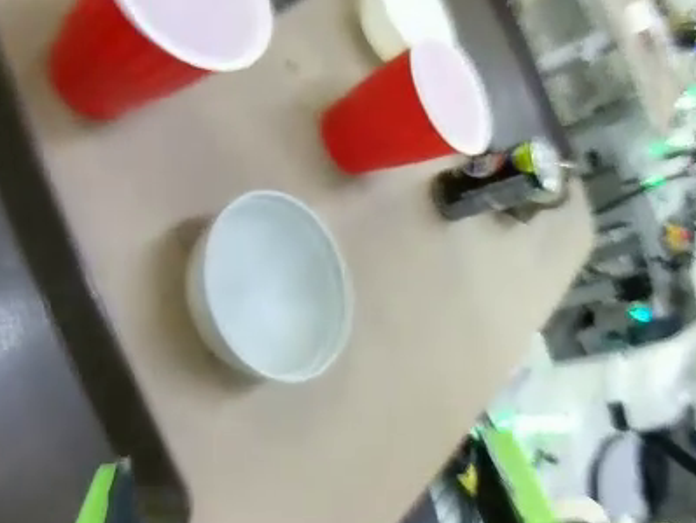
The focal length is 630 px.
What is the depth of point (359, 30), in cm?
60.6
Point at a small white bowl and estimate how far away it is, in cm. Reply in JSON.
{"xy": [268, 289], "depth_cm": 41.2}
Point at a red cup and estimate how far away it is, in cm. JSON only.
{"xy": [420, 109], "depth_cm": 43.2}
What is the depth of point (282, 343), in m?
0.401
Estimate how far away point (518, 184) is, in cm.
52.6
